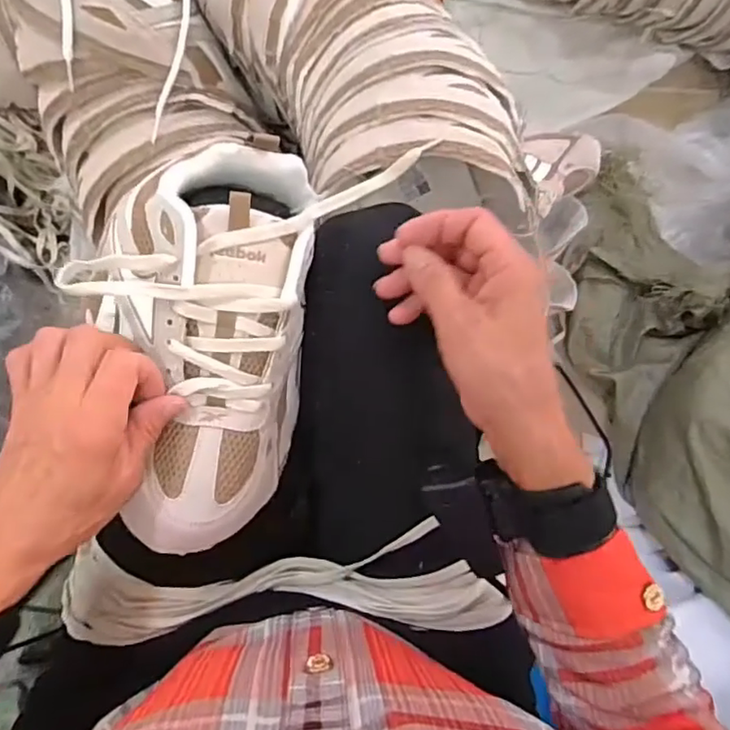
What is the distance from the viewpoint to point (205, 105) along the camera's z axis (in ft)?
1.479

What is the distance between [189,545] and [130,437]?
0.077 meters

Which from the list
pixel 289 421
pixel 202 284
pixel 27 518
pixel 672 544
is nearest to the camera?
pixel 27 518

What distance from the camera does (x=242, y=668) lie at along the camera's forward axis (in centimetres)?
26.9

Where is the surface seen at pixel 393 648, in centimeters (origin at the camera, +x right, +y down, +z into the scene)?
(1.5, 14.3, 29.4)

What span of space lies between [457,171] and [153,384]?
28.2cm

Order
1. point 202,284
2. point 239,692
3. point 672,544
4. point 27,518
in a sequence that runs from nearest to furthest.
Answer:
point 239,692
point 27,518
point 202,284
point 672,544

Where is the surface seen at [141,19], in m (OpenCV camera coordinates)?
(-0.154, -0.239, 0.403)

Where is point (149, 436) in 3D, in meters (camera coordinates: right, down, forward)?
(-0.118, 0.039, 0.318)

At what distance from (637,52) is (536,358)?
80.4 cm

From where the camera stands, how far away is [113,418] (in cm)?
29.3

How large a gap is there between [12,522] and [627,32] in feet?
3.196

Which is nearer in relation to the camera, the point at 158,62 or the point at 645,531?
the point at 158,62

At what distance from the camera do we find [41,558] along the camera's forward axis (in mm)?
287

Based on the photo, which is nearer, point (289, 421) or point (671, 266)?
point (289, 421)

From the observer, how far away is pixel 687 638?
0.820m

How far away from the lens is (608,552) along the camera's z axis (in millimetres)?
288

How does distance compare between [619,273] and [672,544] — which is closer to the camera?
[672,544]

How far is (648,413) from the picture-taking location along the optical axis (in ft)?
2.483

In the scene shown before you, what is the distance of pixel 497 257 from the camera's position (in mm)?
283

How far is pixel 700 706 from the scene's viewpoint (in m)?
0.285

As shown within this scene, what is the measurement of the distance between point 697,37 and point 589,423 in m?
0.567

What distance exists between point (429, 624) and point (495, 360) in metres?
0.209
